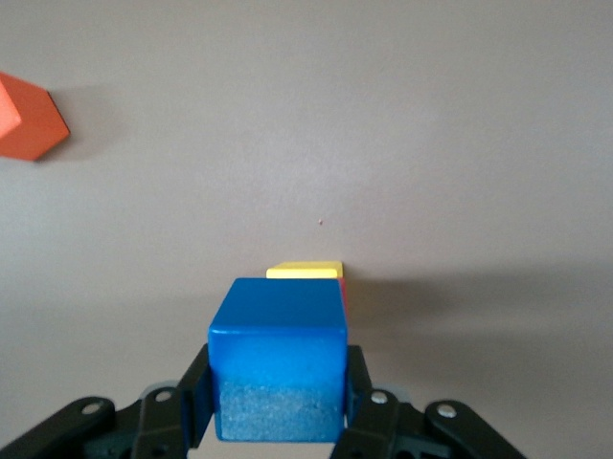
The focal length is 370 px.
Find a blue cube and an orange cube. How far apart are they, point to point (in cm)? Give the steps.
Blue cube: at (277, 354), depth ~ 13.6 cm
Orange cube: at (29, 120), depth ~ 29.6 cm
Gap across the image ~ 25.3 cm
Depth gap = 29.6 - 13.6 = 16.0 cm
Straight-line distance = sqrt(gap across the image**2 + depth gap**2) = sqrt(25.3**2 + 16.0**2) = 29.9 cm
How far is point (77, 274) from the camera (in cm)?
34.3
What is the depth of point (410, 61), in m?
0.28
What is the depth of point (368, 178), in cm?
29.3
